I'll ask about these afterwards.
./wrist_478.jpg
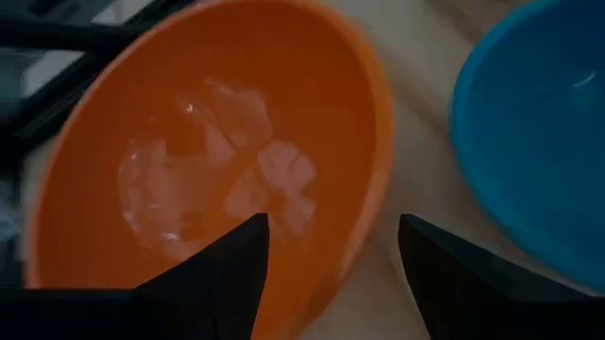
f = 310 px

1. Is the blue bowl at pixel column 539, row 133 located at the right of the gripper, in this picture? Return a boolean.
true
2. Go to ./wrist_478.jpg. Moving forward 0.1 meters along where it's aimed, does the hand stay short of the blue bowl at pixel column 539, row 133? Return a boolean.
false
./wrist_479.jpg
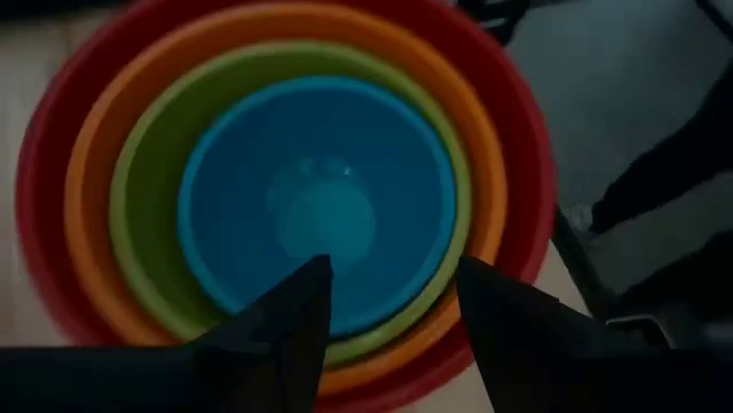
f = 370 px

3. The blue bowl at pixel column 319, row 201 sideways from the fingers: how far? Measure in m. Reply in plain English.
Should be 0.045 meters to the left.
